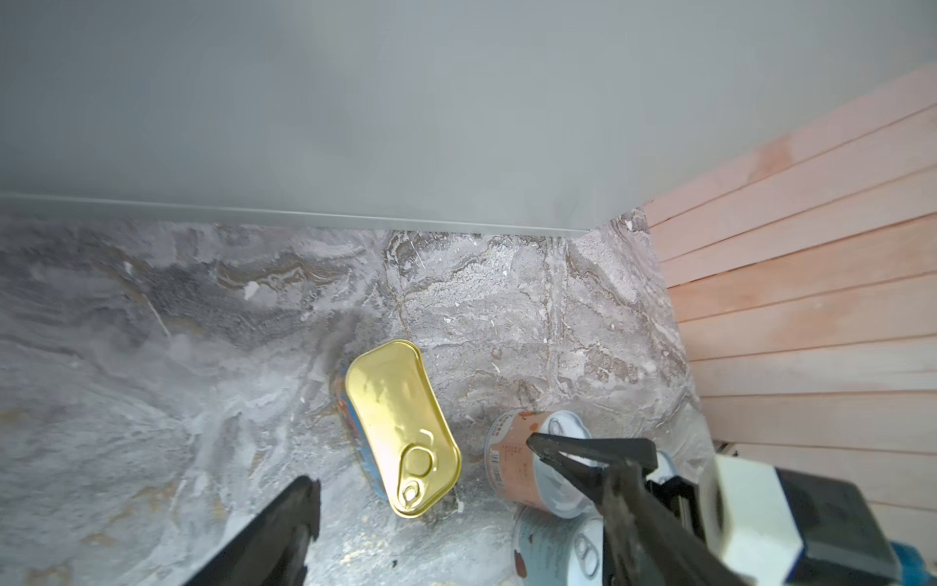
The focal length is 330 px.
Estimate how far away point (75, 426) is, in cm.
16.8
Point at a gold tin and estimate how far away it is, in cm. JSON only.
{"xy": [400, 426], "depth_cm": 21.2}
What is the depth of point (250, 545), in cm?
6.8
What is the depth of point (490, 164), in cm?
22.8
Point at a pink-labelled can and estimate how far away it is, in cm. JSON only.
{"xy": [510, 467], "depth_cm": 27.0}
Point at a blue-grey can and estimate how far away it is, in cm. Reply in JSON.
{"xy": [545, 548], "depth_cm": 26.7}
